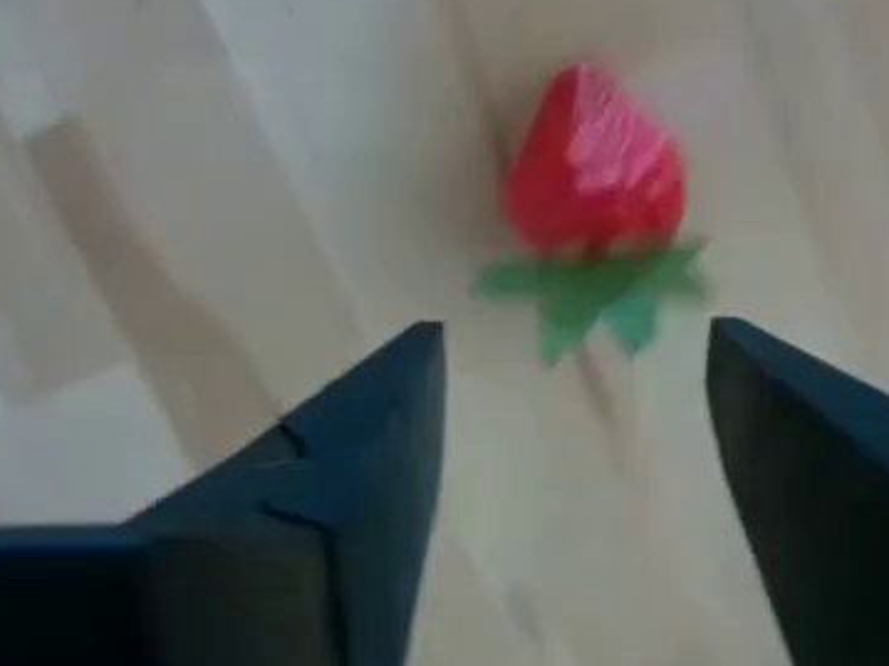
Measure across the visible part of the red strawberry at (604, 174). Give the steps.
True size ~ 2.8 cm
Opposite edges: (570, 251), (638, 102)
Apparent size = sqrt((638 - 570)**2 + (251 - 102)**2) = 164 px
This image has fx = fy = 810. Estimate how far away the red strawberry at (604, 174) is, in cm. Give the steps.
Distance = focal length * true size / apparent size = 810 * 2.8 / 164 = 13.8 cm
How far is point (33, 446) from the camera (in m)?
0.162
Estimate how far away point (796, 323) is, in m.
0.163
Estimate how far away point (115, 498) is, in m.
0.164
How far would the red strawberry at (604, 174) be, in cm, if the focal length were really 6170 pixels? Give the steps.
Distance = focal length * true size / apparent size = 6170 * 2.8 / 164 = 105.3 cm
